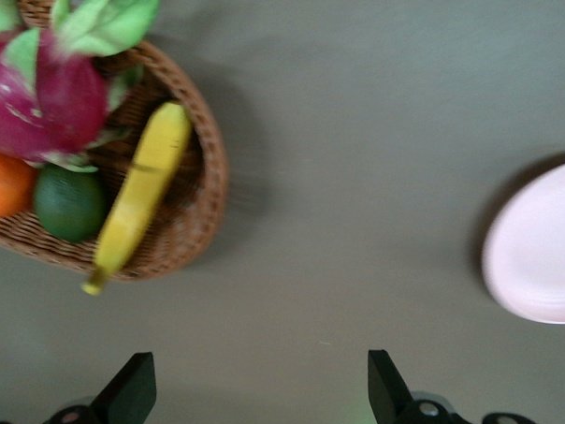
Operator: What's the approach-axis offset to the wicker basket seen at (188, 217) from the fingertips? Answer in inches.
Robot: 8.6
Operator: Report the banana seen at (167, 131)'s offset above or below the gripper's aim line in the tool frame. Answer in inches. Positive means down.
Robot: -4.8
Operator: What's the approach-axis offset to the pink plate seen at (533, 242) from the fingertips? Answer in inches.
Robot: 8.9
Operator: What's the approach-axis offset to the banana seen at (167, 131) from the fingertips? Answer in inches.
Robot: 6.3
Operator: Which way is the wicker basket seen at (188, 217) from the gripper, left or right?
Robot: left
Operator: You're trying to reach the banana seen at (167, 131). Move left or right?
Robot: left
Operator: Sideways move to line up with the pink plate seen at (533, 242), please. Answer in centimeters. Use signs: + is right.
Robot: +28.2
